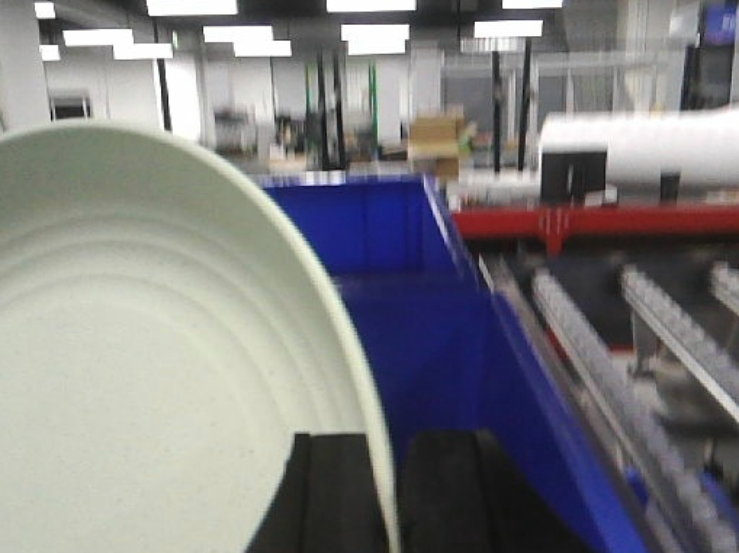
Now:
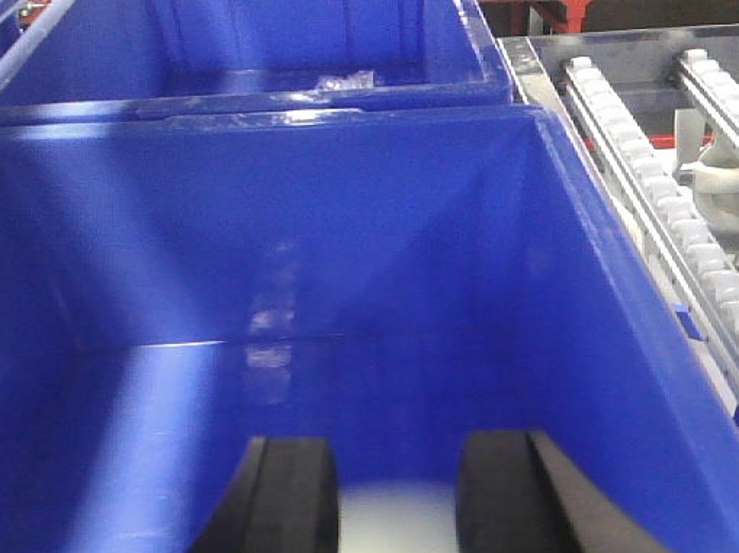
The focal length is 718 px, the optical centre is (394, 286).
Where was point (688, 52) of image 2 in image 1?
[624, 268]
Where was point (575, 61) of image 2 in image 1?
[537, 271]
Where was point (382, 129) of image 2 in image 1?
[392, 305]
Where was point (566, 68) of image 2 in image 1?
[532, 277]
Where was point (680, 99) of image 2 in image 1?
[621, 304]
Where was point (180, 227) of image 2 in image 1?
hidden
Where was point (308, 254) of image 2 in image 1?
hidden
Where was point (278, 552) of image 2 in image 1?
on the gripper
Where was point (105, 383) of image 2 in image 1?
hidden
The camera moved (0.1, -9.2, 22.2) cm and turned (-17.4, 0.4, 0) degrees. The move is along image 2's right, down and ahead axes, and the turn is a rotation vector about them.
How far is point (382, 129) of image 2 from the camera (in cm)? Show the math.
Match in image 1: (392, 305)
Lens distortion: small
Without the rotation = (392, 305) rotated by (17.4, -0.4, 0) degrees = (387, 82)
Parallax in y = 82 - 129 = -47 px
Pixels from centre = 82 - 286 = -204 px
Depth = (focal length * move down - pixels from centre * move ahead) / parallax = (718 * (-9.2) - (-204) * 22.2) / (-47) = (-6605.6 - (-4528.8)) / (-47) = -2076.8 / (-47) = 44.2 cm
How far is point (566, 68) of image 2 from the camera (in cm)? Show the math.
Match in image 1: (532, 277)
Lens distortion: small
Without the rotation = (532, 277) rotated by (17.4, -0.4, 0) degrees = (534, 51)
Parallax in x = 534 - 566 = -32 px
Pixels from centre = 534 - 394 = 140 px
Depth = (focal length * move right - pixels from centre * move ahead) / parallax = (718 * 0.1 - 140 * 22.2) / (-32) = (71.8 - 3108) / (-32) = -3036.2 / (-32) = 94.9 cm
